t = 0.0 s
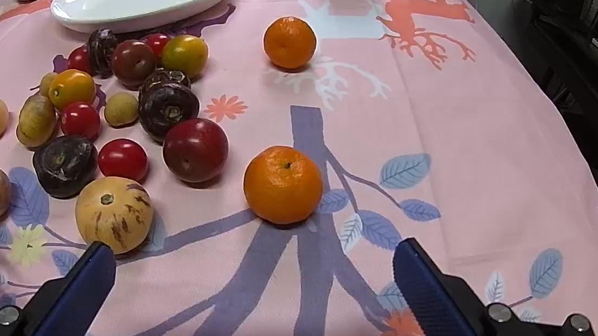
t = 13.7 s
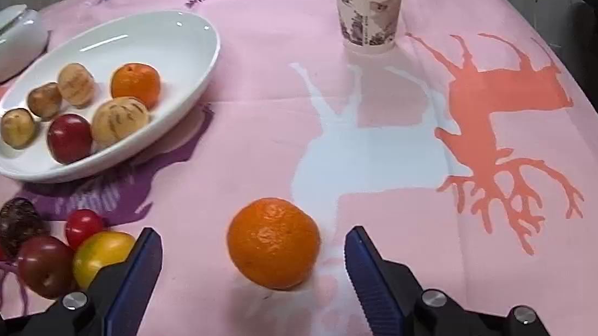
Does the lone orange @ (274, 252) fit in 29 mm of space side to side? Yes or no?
no
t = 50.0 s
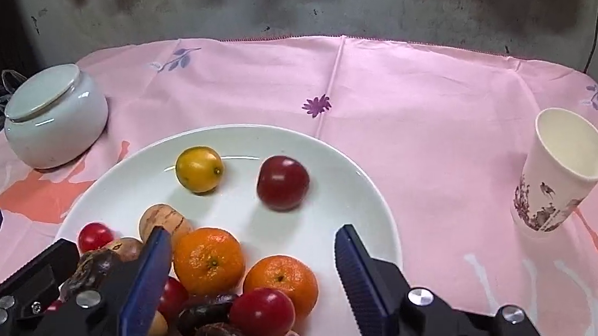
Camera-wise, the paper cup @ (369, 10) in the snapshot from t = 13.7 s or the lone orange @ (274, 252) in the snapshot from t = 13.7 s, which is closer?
lone orange
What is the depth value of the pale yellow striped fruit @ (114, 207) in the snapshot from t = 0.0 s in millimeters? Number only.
163
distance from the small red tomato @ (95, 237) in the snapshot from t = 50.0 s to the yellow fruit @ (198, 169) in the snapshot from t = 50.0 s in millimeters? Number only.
99
